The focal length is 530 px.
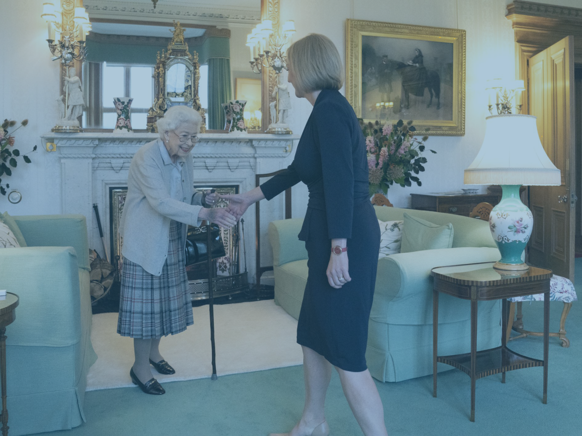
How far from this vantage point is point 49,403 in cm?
222

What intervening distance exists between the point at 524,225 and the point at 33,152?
3.94 m

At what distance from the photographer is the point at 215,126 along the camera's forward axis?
4.98 metres

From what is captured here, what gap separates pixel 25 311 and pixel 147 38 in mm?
3333

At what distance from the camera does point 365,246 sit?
1.79 meters

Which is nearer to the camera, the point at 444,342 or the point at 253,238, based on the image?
the point at 444,342

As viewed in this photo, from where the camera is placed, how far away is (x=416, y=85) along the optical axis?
5.49 meters

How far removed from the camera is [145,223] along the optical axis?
2520 mm

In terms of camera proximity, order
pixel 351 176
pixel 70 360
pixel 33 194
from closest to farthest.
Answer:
1. pixel 351 176
2. pixel 70 360
3. pixel 33 194

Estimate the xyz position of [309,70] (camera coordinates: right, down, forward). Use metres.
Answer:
(0.06, -0.51, 1.81)

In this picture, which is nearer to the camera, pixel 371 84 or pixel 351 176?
pixel 351 176

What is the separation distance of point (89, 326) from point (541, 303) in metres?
3.47

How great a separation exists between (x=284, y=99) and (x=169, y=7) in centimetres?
135

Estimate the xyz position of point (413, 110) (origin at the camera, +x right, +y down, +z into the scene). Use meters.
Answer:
(1.27, -1.12, 5.49)

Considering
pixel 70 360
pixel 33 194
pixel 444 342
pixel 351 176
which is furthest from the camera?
pixel 33 194

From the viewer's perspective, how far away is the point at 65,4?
179 inches

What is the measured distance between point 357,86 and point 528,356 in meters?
3.12

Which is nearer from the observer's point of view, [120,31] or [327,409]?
[327,409]

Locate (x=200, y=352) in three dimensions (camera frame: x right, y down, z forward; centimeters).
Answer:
(-55, 82, 321)

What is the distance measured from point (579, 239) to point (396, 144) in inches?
136

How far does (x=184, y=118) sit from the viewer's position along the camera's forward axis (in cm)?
251

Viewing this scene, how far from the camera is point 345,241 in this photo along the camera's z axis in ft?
5.65

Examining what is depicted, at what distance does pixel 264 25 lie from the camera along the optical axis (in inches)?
189
